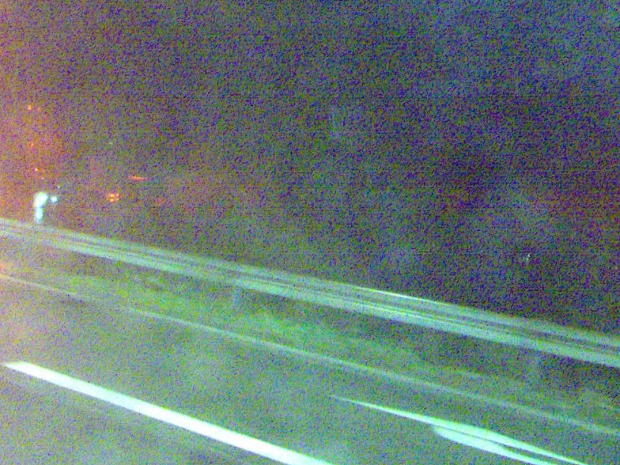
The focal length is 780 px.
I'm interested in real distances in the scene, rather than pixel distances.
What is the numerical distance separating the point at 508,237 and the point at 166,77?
13515mm

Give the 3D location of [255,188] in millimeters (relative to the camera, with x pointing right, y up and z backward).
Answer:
(-1206, 929, -17186)

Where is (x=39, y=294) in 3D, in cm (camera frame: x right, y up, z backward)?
(-382, -84, -1106)

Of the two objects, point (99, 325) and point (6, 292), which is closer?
point (99, 325)

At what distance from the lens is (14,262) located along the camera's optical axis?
1267 cm

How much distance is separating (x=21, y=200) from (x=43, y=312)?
10043 mm

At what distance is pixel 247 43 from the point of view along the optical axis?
602 inches

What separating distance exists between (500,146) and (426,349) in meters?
18.3

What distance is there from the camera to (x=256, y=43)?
15185 millimetres

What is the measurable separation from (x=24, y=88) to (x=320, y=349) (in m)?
12.6

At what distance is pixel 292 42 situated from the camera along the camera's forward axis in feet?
57.5

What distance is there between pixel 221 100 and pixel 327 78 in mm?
2559

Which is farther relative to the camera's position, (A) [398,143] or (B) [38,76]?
(B) [38,76]

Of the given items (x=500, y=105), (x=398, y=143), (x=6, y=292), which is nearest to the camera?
(x=6, y=292)

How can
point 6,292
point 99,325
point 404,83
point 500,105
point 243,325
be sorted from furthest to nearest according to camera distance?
1. point 500,105
2. point 404,83
3. point 6,292
4. point 243,325
5. point 99,325

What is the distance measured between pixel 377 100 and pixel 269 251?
4.45m

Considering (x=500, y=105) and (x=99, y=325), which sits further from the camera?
(x=500, y=105)

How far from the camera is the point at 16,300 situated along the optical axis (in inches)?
387

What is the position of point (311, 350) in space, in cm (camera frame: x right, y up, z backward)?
(1, -131, -903)

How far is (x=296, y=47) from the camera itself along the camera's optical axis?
17119 mm

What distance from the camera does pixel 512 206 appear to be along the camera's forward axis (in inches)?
1038

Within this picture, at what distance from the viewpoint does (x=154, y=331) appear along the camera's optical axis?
9.31 metres

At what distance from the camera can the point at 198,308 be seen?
1028 cm
